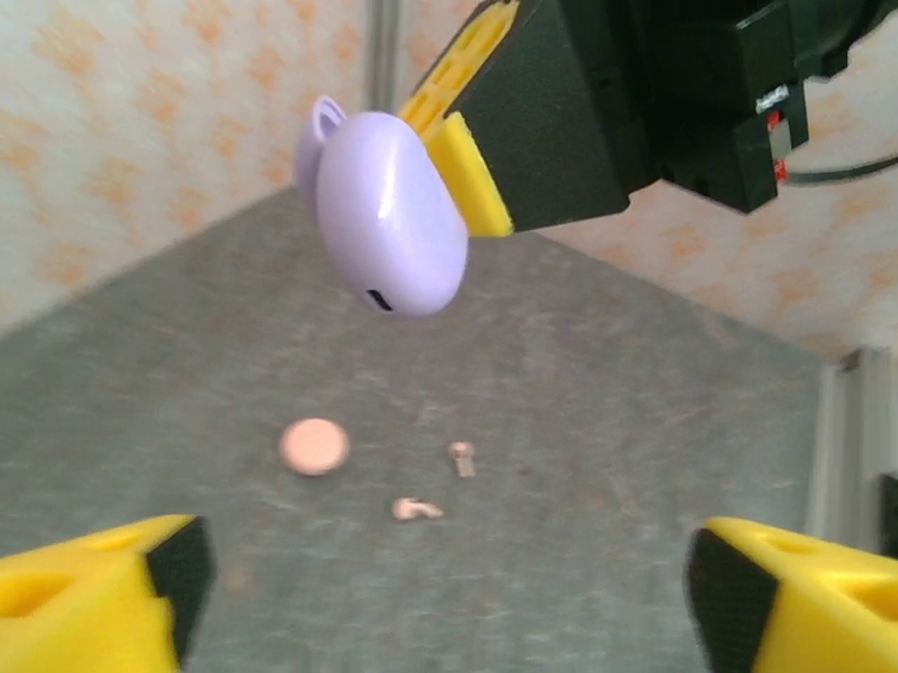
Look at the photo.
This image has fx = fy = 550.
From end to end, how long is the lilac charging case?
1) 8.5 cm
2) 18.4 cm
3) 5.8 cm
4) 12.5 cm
3)
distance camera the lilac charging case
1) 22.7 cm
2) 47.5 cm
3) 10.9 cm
3)
